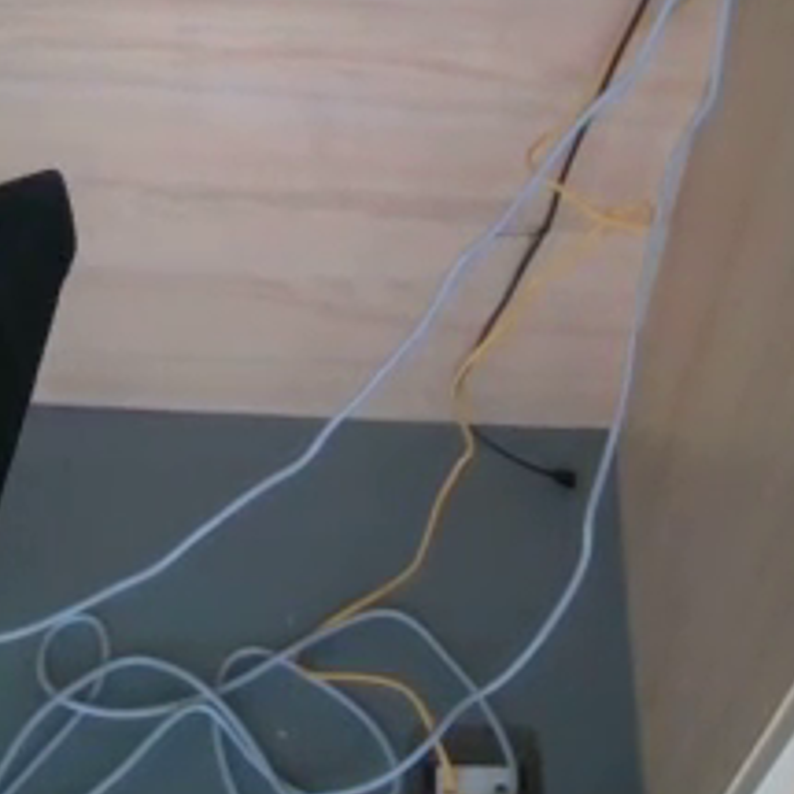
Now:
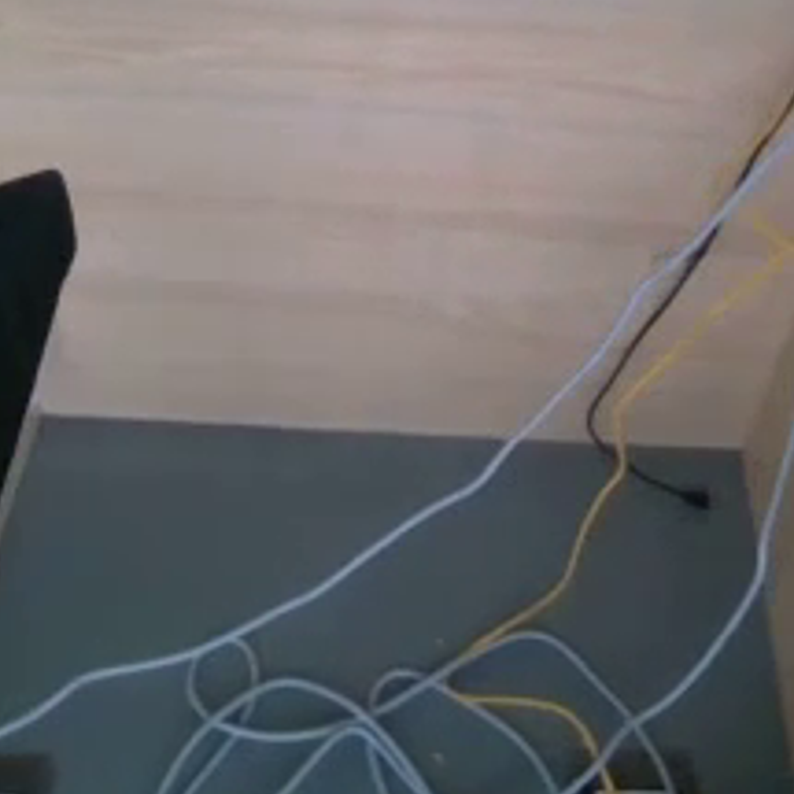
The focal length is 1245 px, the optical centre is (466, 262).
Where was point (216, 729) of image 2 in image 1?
[61, 706]
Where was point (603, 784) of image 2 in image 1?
[440, 759]
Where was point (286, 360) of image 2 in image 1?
[148, 340]
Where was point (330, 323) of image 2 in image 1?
[186, 302]
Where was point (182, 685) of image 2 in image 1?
[32, 662]
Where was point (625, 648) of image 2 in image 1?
[473, 624]
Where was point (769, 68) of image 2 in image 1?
[586, 41]
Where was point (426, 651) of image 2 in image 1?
[277, 629]
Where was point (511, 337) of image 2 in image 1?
[368, 317]
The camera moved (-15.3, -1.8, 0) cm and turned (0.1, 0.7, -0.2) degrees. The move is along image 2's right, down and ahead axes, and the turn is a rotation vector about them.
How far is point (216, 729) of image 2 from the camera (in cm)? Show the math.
Match in image 1: (61, 706)
Lens distortion: small
Without the rotation = (61, 706) rotated by (-0.1, -0.7, 0.2) degrees = (42, 709)
Disparity in x = 42 − 216 = -174 px
Pixels from centre = 42 − 466 = -424 px
Depth = (focal length × move right − pixels from centre × move ahead) / disparity = (1245 × (-15.3) − (-424) × 0) / (-174) = (-19048.5 − 0) / (-174) = -19048.5 / (-174) = 109.5 cm
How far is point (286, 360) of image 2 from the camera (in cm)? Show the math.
Match in image 1: (148, 340)
Lens distortion: small
Without the rotation = (148, 340) rotated by (-0.1, -0.7, 0.2) degrees = (131, 341)
Disparity in x = 131 − 286 = -155 px
Pixels from centre = 131 − 466 = -335 px
Depth = (focal length × move right − pixels from centre × move ahead) / disparity = (1245 × (-15.3) − (-335) × 0) / (-155) = (-19048.5 − 0) / (-155) = -19048.5 / (-155) = 122.9 cm
